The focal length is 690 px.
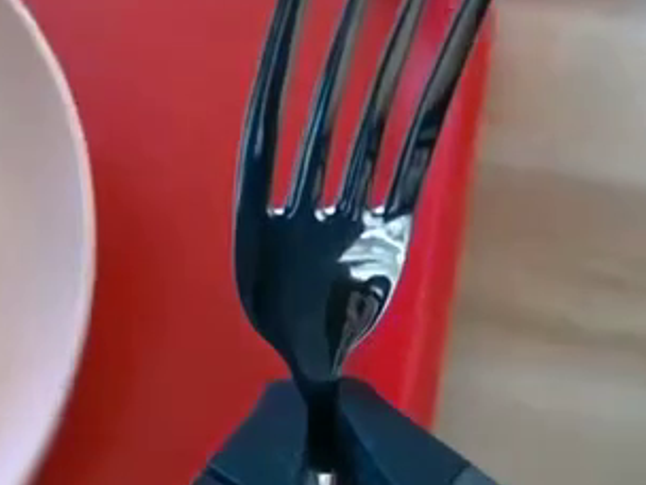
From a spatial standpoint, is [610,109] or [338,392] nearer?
[338,392]

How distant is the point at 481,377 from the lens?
229 millimetres

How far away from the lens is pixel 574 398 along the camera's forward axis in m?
0.232

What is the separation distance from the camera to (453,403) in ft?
0.740

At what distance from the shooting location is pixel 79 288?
19.7 cm

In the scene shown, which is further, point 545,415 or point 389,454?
point 545,415

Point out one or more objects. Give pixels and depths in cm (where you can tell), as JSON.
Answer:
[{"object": "tines", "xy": [387, 58]}, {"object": "fork", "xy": [304, 279], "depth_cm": 10.6}]

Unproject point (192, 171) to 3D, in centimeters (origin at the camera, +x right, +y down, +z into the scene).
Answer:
(-4.5, -2.4, 23.4)

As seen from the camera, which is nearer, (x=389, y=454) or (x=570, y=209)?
(x=389, y=454)

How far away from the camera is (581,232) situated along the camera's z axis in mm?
245

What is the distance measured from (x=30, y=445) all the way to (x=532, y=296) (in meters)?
0.166

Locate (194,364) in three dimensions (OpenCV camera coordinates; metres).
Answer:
(-0.042, 0.039, 0.219)

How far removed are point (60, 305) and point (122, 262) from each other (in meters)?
0.028

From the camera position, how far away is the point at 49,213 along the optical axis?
208mm

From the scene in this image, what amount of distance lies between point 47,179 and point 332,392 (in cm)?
14.5

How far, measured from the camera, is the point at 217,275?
0.227m

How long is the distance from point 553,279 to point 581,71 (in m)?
0.076

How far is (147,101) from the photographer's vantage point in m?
0.239
